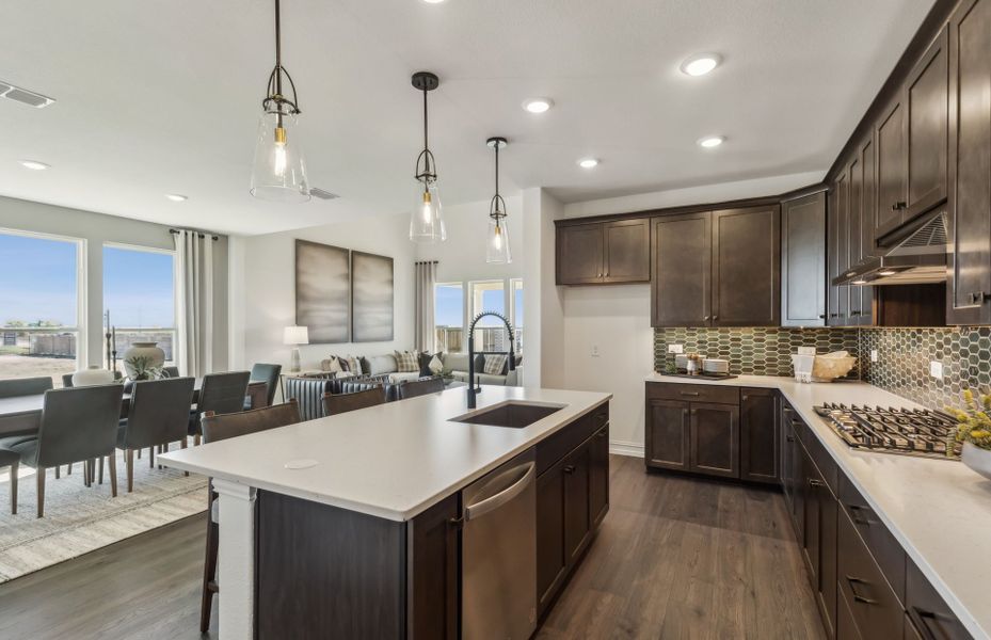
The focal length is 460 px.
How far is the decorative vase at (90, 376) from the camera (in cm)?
372.7
